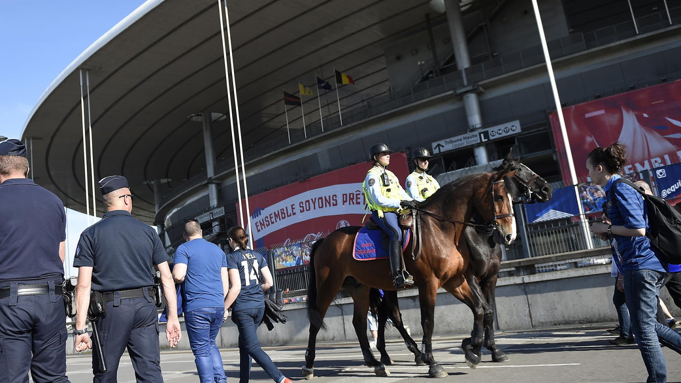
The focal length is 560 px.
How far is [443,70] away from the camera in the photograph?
33.6 m

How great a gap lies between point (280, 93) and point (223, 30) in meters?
11.1

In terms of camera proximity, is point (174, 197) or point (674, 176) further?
point (174, 197)

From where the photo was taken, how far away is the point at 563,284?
11.4 m

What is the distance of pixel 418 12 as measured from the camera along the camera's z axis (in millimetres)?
31980

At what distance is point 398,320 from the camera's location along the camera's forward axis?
8445mm

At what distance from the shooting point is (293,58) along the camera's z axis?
1387 inches

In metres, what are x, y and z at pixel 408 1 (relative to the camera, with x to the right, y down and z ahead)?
(3.71, -10.41, 30.55)

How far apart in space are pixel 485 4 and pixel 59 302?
31413 millimetres

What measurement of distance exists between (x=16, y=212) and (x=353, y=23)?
1181 inches

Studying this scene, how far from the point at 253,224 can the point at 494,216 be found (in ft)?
91.0

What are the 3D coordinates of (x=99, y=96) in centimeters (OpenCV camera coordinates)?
(-1547, -609, 3557)

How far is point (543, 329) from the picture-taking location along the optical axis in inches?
444

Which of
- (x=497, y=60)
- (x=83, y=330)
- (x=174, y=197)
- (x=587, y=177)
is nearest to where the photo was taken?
(x=83, y=330)

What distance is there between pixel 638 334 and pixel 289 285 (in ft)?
42.0

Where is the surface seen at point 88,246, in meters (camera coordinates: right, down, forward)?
(-2.00, 0.44, 4.40)

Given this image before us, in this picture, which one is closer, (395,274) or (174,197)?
(395,274)

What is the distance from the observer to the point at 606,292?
10898 mm

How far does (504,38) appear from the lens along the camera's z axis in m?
31.8

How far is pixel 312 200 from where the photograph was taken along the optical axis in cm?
3113

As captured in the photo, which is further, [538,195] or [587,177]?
[587,177]

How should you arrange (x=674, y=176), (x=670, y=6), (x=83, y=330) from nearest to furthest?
1. (x=83, y=330)
2. (x=674, y=176)
3. (x=670, y=6)

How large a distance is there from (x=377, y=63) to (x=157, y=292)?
35495 millimetres
